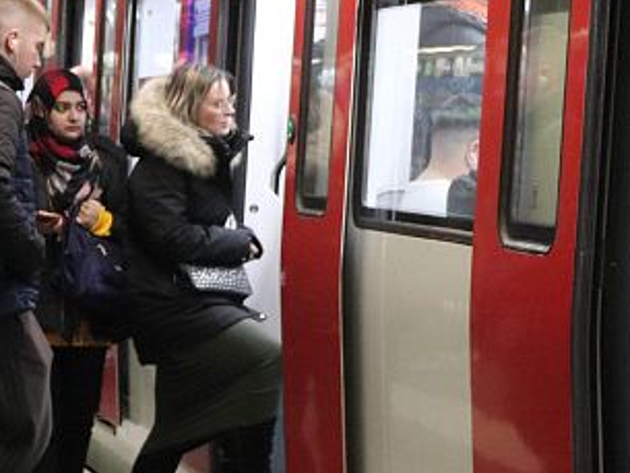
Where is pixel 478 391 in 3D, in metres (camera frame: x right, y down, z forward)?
(0.35, 0.33, 4.88)

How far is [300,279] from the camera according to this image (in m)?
6.33

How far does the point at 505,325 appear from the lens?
471 centimetres

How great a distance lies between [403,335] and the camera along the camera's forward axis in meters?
5.59

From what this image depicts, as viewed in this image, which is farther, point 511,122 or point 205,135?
point 205,135

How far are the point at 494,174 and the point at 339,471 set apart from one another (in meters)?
1.51

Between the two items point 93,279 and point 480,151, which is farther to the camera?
point 93,279

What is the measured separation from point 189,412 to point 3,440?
2.83 ft

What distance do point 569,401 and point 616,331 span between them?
17cm

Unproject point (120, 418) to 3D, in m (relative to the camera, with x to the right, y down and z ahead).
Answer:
(-0.78, 0.73, 9.14)

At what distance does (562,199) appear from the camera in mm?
4429

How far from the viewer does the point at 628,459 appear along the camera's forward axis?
14.5 ft

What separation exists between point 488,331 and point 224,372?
210cm

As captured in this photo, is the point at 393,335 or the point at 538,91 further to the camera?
the point at 393,335

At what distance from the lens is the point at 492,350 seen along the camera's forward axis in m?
4.78

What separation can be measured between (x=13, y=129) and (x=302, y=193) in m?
0.88

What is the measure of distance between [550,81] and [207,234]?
2.33 m

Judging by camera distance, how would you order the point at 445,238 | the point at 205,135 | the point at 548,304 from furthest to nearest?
the point at 205,135 > the point at 445,238 > the point at 548,304

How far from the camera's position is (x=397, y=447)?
573cm

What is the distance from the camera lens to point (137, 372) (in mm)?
8944

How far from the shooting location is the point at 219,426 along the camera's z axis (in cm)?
678

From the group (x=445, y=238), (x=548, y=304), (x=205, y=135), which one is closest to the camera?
(x=548, y=304)

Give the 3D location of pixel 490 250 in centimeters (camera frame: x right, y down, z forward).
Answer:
(37, 3, 480)
